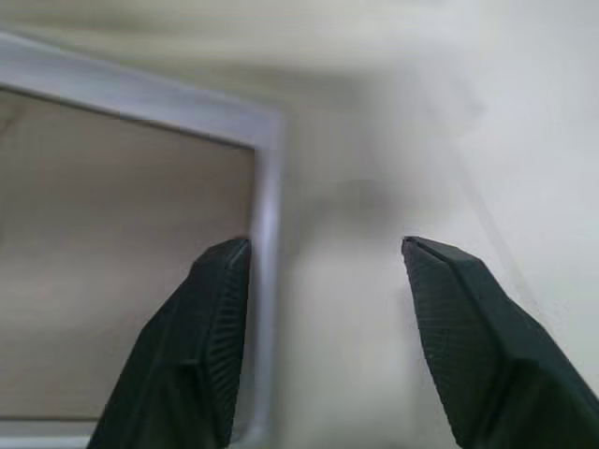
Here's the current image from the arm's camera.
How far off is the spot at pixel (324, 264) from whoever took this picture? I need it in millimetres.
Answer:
It's about 123 mm away.
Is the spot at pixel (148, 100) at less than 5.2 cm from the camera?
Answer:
No.
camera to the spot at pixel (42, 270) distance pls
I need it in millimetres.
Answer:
95 mm or so.
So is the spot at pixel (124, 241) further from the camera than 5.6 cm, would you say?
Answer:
Yes.
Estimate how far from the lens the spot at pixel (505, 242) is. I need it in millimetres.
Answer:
Close to 167 mm.
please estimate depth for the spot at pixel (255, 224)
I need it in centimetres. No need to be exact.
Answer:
Roughly 12 cm from the viewpoint.
